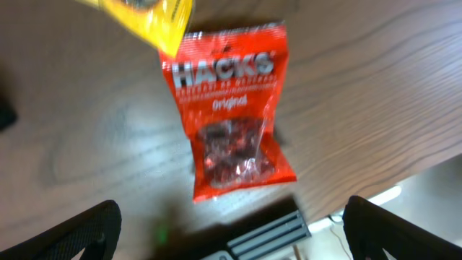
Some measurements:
Prompt: Determine the left-right offset of the yellow packet near [157, 22] from the fingertips. Measure in millimetres. Tell me briefly.
Response: 52 millimetres to the left, more or less.

Prompt: Tell me the horizontal and vertical moves to align the end effector with the red packet near [225, 72]. Measure in millimetres. Tell me briefly.
Response: Jog 4 millimetres to the left and 32 millimetres up.

Prompt: gripper pushed 80 millimetres where it points... still short of the yellow packet near [157, 22]?
Response: yep

Prompt: Distance from the jaw tips to the red packet near [225, 72] along the approach axis? Measure in millimetres. Tell me briefly.
Response: 130 millimetres ahead.

